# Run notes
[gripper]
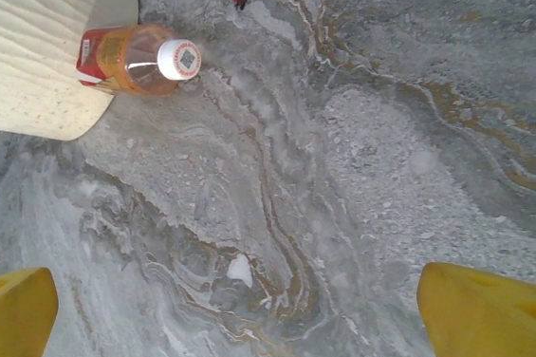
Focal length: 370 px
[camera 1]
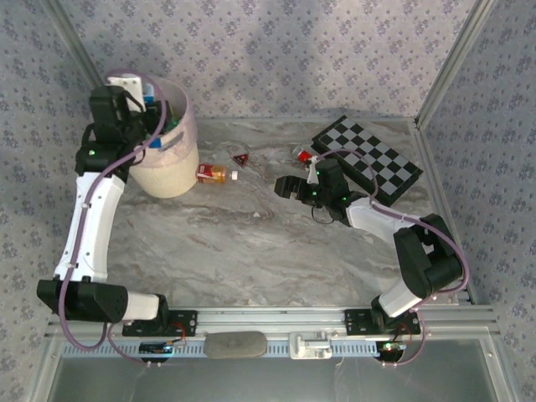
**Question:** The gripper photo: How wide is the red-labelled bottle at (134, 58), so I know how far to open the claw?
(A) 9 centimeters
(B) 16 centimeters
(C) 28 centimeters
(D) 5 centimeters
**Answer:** D

